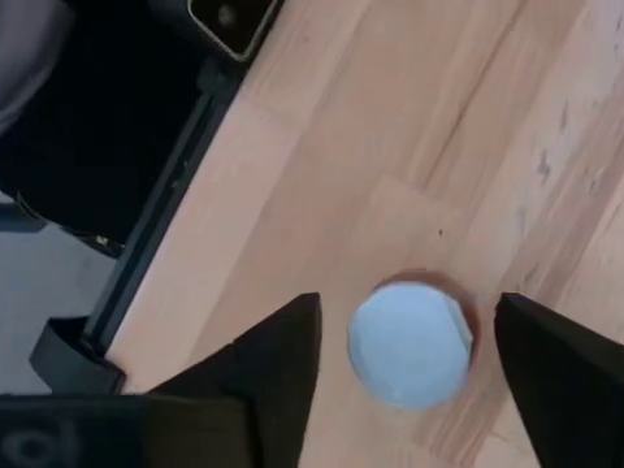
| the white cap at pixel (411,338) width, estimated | 0.027 m |
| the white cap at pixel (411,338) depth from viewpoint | 0.091 m |
